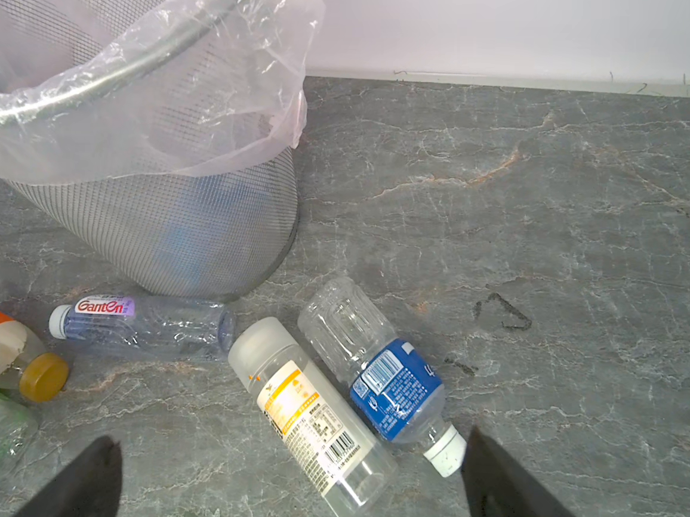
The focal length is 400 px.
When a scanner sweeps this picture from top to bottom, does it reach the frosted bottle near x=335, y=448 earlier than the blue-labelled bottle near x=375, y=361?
no
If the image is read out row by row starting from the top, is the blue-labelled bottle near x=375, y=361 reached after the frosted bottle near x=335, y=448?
no
